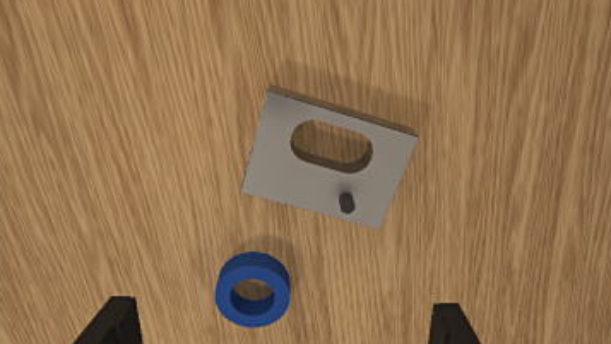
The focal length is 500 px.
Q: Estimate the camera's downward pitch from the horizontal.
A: 69°.
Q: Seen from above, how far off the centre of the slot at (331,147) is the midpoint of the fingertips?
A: 1in.
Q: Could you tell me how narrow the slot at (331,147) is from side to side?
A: 1in.
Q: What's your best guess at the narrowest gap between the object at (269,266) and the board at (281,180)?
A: 2in.
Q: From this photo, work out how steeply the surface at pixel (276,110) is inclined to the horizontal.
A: 0°.
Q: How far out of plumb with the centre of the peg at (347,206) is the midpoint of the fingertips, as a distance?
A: 2in.
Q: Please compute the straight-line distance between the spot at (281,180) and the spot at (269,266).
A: 3in.
